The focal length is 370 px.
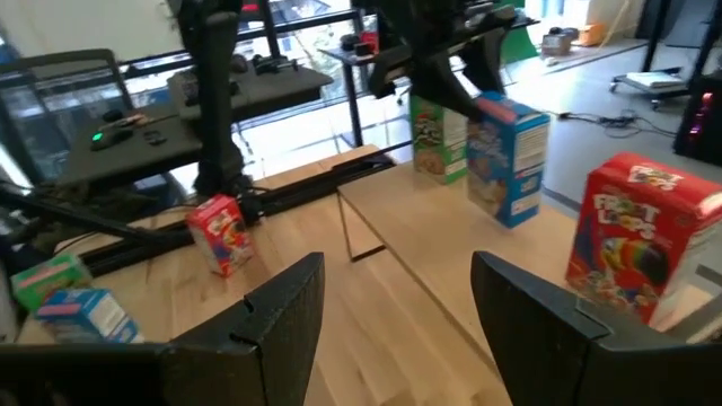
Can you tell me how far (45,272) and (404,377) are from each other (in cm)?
50.7

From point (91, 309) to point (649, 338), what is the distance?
1.785ft

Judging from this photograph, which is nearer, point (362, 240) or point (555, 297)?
point (555, 297)

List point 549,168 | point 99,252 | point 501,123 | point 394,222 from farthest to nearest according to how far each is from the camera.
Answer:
point 549,168, point 99,252, point 394,222, point 501,123

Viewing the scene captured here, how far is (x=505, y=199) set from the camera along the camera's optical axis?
0.38 meters

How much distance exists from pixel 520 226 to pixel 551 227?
0.03 meters

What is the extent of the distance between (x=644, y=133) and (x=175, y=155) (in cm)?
301.5

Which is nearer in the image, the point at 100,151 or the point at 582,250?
the point at 582,250

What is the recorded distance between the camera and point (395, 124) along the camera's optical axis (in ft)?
10.87

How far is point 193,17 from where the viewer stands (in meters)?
0.50

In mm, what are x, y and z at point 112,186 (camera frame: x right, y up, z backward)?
(-679, 45, -962)

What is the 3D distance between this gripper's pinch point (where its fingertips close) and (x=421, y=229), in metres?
0.34

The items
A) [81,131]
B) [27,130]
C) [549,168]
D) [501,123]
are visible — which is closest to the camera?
[501,123]

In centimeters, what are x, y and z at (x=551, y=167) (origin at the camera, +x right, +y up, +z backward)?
(119.7, 23.8, -239.1)

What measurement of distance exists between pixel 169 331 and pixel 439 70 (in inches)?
20.68

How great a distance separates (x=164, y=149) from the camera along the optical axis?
1019 millimetres

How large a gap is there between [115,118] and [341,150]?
1821 mm

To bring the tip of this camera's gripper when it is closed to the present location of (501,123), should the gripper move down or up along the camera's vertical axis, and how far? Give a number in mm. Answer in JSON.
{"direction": "up", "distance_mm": 93}

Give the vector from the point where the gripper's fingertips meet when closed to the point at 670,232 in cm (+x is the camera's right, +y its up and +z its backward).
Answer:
(18.9, -0.1, -13.0)

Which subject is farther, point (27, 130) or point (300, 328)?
point (27, 130)

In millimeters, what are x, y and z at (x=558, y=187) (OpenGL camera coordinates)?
(1150, 97, -2202)

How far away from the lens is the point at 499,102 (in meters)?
0.35

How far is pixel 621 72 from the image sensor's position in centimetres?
370.5

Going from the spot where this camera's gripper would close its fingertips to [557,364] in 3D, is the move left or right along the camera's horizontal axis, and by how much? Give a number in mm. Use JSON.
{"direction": "right", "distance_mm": 23}

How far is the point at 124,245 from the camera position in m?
0.72

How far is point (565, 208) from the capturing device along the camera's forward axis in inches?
79.86

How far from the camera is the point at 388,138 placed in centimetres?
309.4
